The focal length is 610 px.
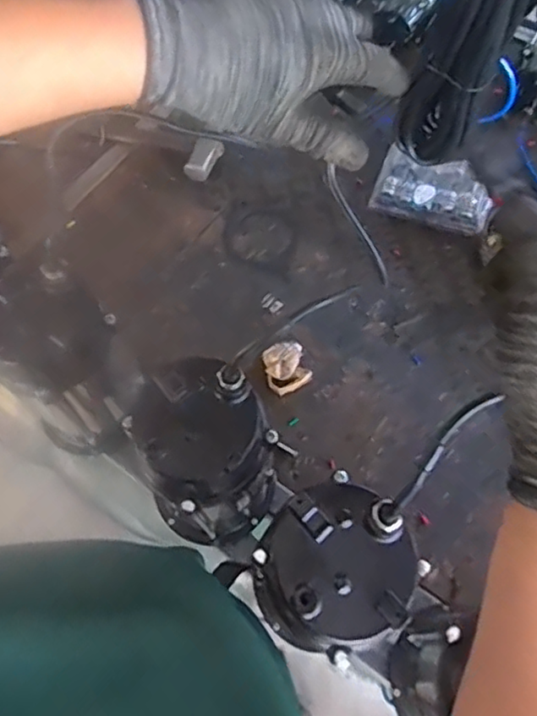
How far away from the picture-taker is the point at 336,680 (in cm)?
146.8

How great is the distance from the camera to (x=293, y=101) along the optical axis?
0.340 meters

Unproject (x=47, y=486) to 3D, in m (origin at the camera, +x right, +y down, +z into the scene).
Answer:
(-0.539, 0.302, 1.537)

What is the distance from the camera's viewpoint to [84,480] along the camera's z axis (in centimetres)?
152.2

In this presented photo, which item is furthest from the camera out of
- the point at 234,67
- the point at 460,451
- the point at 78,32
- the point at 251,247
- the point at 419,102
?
the point at 251,247

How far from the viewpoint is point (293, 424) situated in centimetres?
82.2

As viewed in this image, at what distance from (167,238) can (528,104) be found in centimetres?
64.1

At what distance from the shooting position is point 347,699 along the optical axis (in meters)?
1.450

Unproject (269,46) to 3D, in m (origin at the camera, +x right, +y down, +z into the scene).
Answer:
(0.000, -0.176, 0.321)

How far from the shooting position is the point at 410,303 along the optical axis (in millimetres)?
868

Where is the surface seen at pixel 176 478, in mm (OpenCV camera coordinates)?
(-80, 100, 548)

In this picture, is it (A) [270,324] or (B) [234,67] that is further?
(A) [270,324]

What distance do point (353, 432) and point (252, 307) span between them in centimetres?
21.5

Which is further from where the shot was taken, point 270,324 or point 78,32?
point 270,324

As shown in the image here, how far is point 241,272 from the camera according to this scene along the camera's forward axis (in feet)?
2.882

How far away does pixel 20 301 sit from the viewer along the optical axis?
0.561 metres

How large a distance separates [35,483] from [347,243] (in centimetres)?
106.0

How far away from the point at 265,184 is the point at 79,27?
67.3cm

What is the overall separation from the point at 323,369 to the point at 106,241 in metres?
0.373

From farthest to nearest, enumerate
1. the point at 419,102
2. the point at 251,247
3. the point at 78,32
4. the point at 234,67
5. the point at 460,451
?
the point at 251,247 > the point at 460,451 > the point at 419,102 > the point at 234,67 > the point at 78,32

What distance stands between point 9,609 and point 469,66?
0.466 meters

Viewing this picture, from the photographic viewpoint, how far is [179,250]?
887mm

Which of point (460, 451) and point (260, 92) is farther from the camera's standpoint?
point (460, 451)
